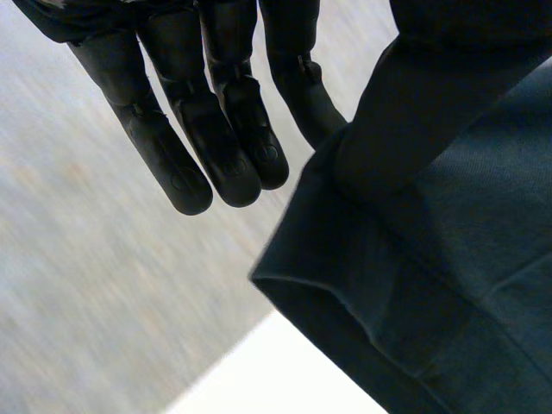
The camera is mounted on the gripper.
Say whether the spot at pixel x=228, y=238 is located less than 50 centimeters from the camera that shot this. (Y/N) N
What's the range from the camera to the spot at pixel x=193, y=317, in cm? It's about 58.4 centimeters away.
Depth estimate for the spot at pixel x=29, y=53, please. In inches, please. 18.7 inches, roughly.
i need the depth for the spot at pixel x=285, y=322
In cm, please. About 59.4 centimeters.
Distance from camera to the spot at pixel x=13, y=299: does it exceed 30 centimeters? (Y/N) Y
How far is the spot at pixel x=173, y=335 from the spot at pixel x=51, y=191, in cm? Roughly 30.0 centimeters in a straight line.
